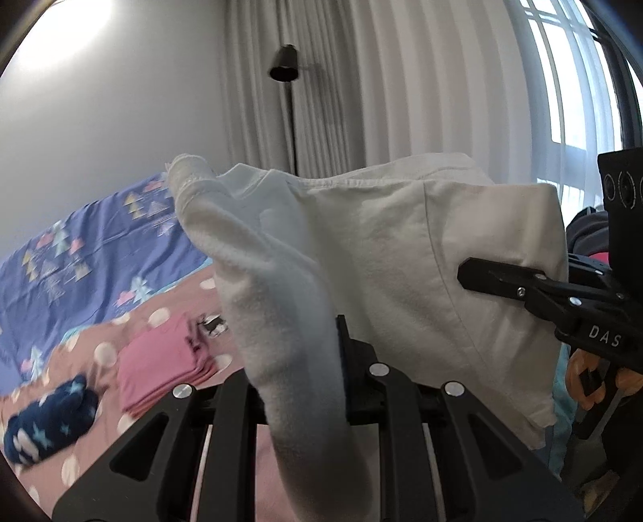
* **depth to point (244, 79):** 1.069 m
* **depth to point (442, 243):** 0.132 m
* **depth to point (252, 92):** 1.081 m
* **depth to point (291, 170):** 1.177 m
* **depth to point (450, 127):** 0.691 m
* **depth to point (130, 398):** 0.261 m
